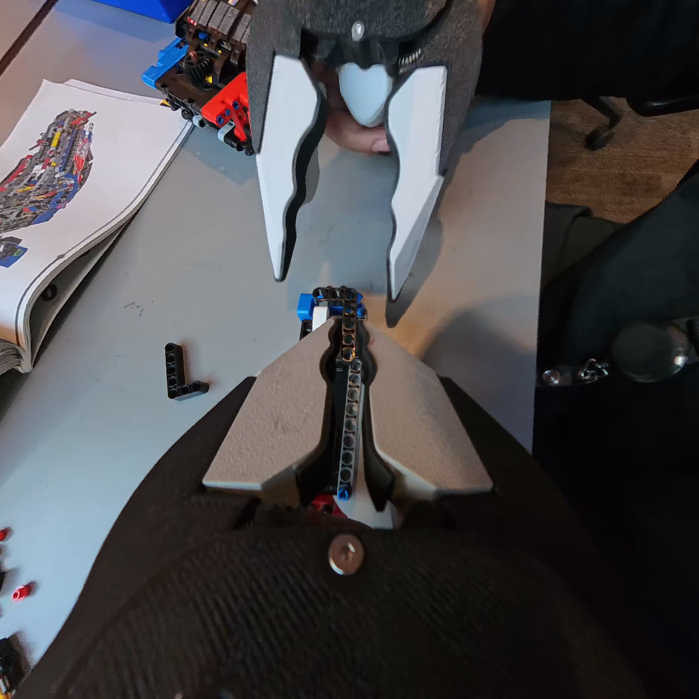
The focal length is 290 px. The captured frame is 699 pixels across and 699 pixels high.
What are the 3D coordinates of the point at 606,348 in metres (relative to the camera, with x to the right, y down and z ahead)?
(0.148, -0.001, 0.169)

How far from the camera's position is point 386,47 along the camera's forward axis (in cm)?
12.6

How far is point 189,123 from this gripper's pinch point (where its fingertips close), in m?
0.270

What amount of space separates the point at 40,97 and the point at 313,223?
34.2cm

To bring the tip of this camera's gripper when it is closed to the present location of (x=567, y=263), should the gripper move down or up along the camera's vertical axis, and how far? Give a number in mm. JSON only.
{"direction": "up", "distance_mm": 64}

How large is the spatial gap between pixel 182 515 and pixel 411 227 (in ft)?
0.474

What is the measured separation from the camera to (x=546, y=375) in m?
0.178

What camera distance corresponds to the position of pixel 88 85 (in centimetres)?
30.3

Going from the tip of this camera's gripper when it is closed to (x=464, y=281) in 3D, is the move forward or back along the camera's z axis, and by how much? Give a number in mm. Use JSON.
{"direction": "forward", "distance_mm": 42}

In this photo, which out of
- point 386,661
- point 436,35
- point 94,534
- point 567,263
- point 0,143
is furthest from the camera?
point 0,143

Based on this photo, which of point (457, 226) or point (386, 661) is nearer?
point (386, 661)

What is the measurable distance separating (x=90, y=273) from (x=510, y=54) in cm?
35.0

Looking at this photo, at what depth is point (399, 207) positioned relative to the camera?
145mm

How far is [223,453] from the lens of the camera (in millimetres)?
71

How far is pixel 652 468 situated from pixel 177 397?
0.839 ft

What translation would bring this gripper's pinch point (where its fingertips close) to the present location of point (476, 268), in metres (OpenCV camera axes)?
(0.085, -0.039, 0.043)

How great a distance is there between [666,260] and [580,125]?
4.344 feet

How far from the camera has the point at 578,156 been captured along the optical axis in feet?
3.287

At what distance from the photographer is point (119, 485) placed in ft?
0.594

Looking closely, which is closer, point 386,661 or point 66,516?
point 386,661

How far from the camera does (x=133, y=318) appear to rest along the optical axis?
216mm

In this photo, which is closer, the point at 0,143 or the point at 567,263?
the point at 567,263

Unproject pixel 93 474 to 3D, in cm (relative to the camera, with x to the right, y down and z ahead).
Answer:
(-16.1, 7.9, 18.5)

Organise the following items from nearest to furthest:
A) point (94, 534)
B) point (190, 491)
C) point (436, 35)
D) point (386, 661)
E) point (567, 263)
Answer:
point (386, 661)
point (190, 491)
point (436, 35)
point (94, 534)
point (567, 263)

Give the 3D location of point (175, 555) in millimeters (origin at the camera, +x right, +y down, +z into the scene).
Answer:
(-32, 37, 53)

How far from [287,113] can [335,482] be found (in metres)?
0.185

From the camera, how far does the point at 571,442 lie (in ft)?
0.541
